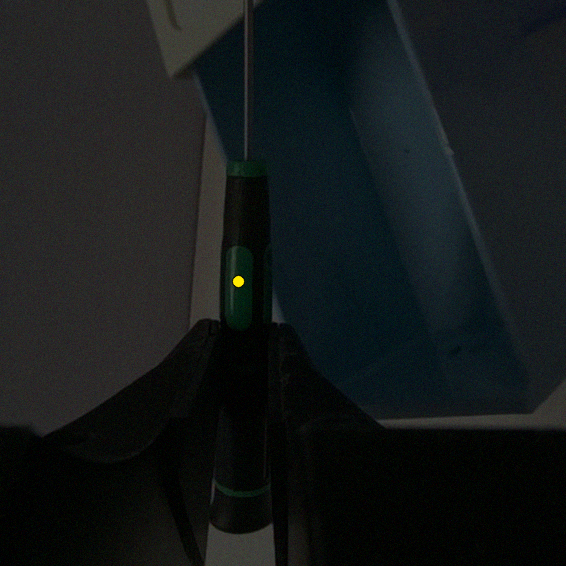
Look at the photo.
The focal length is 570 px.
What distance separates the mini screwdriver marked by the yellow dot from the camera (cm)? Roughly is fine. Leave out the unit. 14
